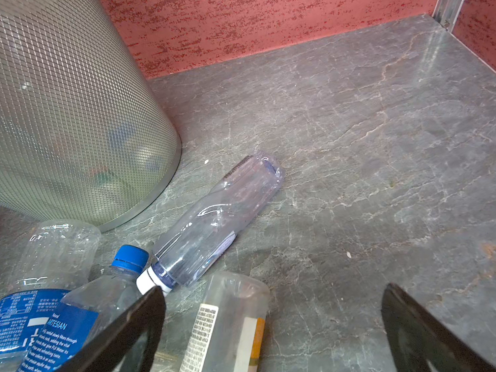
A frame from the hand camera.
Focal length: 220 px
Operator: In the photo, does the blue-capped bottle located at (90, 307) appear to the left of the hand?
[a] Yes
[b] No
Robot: [a] Yes
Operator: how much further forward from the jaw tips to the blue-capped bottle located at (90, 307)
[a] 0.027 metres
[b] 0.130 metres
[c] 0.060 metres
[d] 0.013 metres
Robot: [c] 0.060 metres
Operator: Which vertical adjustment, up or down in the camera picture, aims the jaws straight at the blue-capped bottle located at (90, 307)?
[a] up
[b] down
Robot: [b] down
